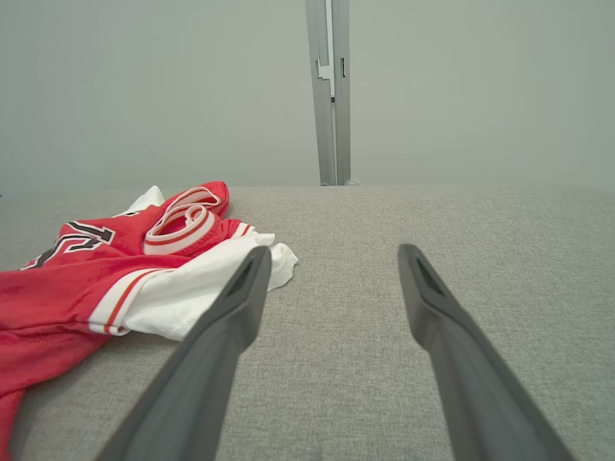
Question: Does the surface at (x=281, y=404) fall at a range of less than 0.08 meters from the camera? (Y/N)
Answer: N

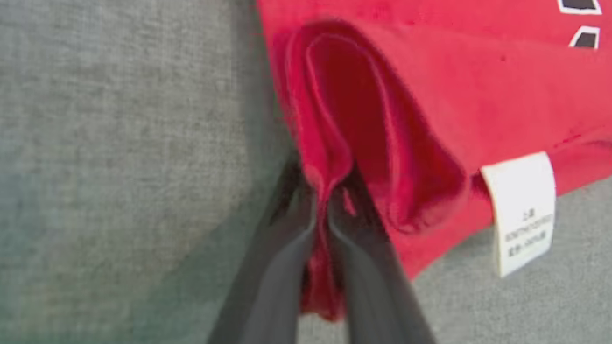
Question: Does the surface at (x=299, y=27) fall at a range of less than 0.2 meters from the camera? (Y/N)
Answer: Y

